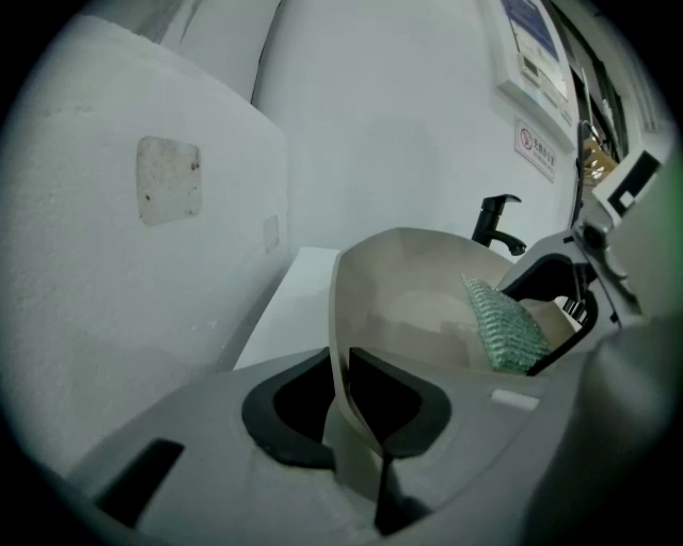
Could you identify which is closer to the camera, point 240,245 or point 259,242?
point 240,245

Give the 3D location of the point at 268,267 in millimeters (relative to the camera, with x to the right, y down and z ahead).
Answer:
(-122, -5, 253)

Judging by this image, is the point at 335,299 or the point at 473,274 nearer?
the point at 335,299

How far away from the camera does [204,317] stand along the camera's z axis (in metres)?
0.117

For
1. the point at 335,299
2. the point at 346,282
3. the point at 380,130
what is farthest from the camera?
the point at 380,130

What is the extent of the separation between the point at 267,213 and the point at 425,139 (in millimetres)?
342

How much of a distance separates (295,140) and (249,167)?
6.17 inches

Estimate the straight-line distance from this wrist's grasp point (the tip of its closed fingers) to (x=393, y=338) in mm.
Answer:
74

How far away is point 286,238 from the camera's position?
1.054ft

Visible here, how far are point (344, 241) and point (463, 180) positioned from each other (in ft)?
1.019

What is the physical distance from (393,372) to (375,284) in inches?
5.05

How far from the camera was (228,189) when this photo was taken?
135 millimetres

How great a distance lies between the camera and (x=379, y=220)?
12.80 inches

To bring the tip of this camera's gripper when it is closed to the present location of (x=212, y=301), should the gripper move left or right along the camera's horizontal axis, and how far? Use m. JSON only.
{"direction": "left", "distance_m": 0.133}

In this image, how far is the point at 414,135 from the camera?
0.835 ft

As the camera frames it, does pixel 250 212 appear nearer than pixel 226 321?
No

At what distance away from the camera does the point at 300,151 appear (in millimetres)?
263

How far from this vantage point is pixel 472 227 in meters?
0.330

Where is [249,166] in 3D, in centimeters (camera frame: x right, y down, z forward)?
(-11.3, -12.6, 16.0)

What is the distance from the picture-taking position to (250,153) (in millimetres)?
155

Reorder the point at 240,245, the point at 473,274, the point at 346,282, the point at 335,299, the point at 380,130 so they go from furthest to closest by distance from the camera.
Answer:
the point at 380,130
the point at 473,274
the point at 240,245
the point at 346,282
the point at 335,299

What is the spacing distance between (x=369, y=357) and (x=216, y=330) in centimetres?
15.3

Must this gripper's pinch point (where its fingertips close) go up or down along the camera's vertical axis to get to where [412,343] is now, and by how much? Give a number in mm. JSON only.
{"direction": "down", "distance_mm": 27}

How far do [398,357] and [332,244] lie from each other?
287 millimetres

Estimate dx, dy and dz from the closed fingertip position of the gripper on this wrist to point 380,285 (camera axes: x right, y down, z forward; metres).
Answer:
(0.040, -0.035, 0.087)

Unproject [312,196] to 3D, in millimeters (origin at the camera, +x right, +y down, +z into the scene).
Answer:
(-59, -147, 302)

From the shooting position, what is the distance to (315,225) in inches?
12.87
